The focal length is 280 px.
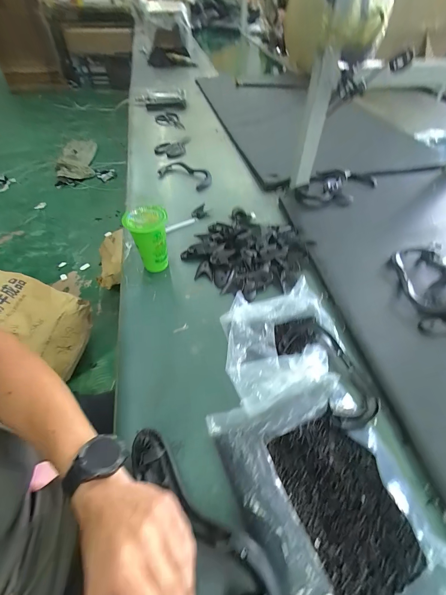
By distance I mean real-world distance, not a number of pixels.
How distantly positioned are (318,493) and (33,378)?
389 mm

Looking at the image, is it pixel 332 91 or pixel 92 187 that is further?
pixel 92 187

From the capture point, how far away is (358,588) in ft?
0.984

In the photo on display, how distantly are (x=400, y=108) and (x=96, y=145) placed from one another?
7.184ft

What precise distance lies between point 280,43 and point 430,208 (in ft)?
6.933

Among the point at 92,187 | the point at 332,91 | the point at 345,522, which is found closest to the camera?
the point at 345,522

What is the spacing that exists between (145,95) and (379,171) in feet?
3.399

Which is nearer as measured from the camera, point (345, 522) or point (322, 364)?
point (345, 522)

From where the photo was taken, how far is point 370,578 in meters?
0.306

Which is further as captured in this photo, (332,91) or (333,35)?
(332,91)

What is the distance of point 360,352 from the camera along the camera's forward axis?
0.515m

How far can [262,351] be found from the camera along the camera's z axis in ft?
1.548

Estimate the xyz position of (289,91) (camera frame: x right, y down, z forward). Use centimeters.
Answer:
(31.3, -96.8, 129.6)

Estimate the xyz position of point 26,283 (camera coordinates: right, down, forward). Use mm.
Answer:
(-844, -62, 1182)

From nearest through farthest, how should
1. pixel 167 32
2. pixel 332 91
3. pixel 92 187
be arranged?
pixel 332 91 < pixel 167 32 < pixel 92 187

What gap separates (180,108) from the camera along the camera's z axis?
122.5 cm

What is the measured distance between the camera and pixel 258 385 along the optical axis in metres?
0.441

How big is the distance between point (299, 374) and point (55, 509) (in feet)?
1.284

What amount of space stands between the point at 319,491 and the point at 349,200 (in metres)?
0.728

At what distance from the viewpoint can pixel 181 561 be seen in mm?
255

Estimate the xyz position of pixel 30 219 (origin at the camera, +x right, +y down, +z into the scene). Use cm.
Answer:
(-126.5, -51.4, 181.3)

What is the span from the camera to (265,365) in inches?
18.02

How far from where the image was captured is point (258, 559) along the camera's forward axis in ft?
0.923
